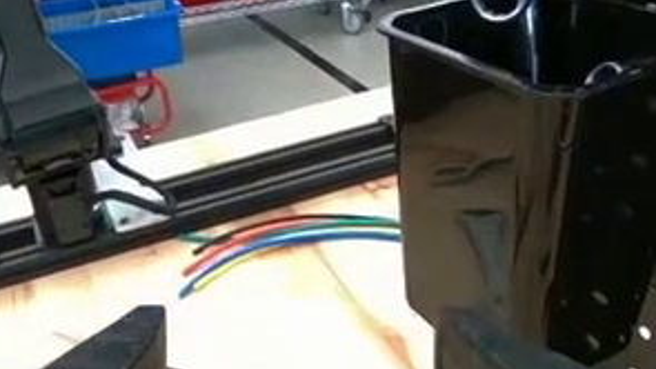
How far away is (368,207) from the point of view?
2.110ft

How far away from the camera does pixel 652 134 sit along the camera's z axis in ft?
0.798

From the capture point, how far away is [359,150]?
0.710 m

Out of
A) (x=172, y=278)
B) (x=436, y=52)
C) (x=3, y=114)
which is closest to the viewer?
(x=436, y=52)

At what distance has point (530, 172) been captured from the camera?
236mm

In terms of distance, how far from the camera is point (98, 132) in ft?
1.835

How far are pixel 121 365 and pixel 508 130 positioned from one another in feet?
0.593

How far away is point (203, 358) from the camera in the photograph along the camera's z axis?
488 mm

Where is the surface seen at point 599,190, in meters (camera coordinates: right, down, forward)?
(0.086, 0.002, 0.243)

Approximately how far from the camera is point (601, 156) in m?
0.235

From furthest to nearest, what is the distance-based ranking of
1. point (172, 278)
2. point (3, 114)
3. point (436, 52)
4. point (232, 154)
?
point (232, 154), point (172, 278), point (3, 114), point (436, 52)

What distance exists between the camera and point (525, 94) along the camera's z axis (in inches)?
8.74

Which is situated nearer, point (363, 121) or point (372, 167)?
point (372, 167)

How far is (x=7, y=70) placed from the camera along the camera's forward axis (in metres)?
0.512

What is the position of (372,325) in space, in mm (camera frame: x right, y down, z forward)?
(29, 100, 511)

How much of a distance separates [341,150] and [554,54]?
413 millimetres

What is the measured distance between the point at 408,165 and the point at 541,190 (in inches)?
2.67

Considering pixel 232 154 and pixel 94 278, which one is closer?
pixel 94 278

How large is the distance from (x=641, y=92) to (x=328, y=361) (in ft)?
1.007

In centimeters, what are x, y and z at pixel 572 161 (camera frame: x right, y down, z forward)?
(7.3, -0.7, 23.0)

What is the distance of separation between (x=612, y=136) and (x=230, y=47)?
3.482 m

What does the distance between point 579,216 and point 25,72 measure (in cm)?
42.3

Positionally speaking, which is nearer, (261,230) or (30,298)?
(30,298)
